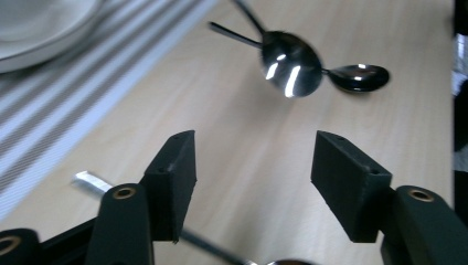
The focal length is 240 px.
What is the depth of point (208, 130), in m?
0.191
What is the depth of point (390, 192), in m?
0.069
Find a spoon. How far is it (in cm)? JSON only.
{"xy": [293, 70], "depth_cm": 15.6}
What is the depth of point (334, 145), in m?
0.086
